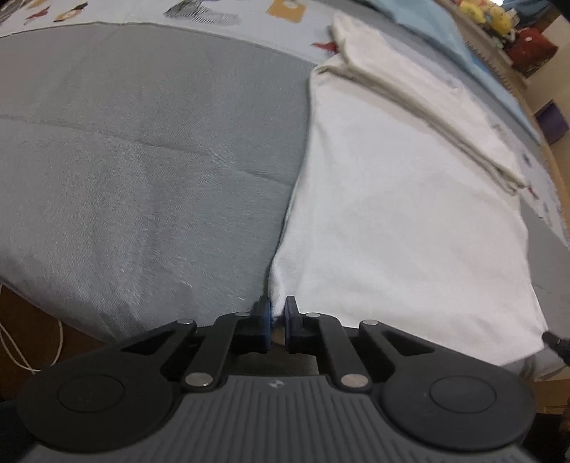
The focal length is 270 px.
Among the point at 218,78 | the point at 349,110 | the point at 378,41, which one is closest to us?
the point at 218,78

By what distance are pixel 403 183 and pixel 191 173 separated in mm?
202

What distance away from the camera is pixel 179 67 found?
0.741 ft

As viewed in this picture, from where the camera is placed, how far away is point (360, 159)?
24.1 cm

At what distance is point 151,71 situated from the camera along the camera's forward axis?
8.46 inches

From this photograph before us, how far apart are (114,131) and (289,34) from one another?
285 mm

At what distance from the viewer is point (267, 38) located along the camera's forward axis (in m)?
0.283

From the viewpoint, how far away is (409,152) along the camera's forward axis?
0.887 feet

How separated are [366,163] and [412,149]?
88 mm

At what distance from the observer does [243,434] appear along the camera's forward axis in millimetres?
43

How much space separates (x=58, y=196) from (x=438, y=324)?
0.331 metres

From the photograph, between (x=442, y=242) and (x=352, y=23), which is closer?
(x=442, y=242)

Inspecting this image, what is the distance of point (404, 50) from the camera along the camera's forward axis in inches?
16.48

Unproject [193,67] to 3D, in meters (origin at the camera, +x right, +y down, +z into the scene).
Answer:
(-0.092, -0.185, 0.231)

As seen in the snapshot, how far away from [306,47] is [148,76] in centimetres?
21.7

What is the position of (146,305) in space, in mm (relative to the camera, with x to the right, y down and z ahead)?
(-86, 43, 154)

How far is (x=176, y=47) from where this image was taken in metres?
0.235

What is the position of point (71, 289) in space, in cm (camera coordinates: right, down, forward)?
(-14.5, 3.5, 14.1)

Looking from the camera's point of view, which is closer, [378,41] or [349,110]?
[349,110]

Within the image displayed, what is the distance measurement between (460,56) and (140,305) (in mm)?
942

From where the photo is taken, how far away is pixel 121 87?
7.87 inches

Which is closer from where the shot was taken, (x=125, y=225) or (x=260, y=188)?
(x=125, y=225)

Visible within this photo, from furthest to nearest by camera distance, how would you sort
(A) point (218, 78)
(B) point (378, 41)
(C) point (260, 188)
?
(B) point (378, 41) > (A) point (218, 78) > (C) point (260, 188)
